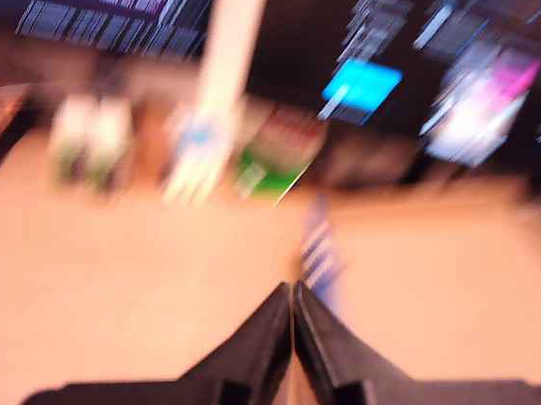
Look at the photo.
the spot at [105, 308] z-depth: 15 inches
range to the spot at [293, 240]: 23 inches
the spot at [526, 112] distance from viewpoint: 20 inches
